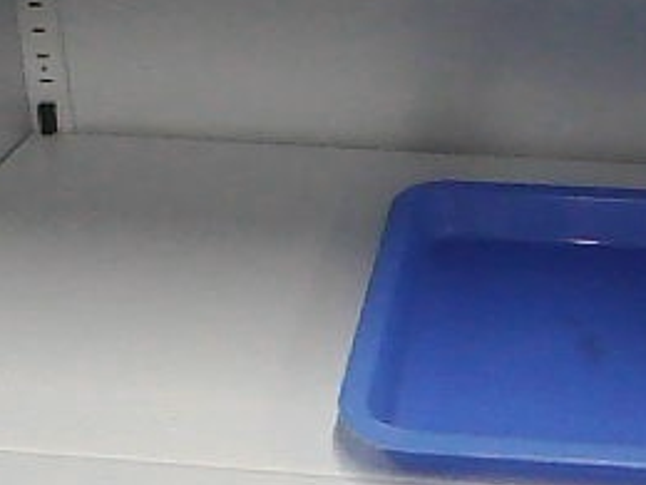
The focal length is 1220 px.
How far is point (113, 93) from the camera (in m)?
0.925
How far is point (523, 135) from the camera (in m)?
0.907
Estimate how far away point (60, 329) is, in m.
0.695
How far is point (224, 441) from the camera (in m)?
0.605
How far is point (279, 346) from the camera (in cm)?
67.9
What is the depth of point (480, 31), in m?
0.879
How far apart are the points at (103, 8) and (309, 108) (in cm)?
16.6
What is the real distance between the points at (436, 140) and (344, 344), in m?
0.266
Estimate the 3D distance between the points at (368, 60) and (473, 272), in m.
0.224
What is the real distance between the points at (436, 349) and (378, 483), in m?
0.111
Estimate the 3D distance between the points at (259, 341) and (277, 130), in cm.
27.7
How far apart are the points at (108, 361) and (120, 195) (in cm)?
19.6
